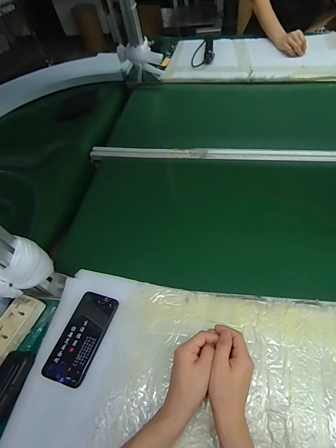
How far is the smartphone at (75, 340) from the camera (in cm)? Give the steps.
Edges: (100, 294), (59, 382)
True size across the view ≈ 18.1 cm
Size in the image = √((100 - 59)² + (382 - 294)²) = 97 px
Focal length ≈ 270 px
Depth = focal length · true size / size in the image = 270 · 18.1 / 97 = 50.4 cm
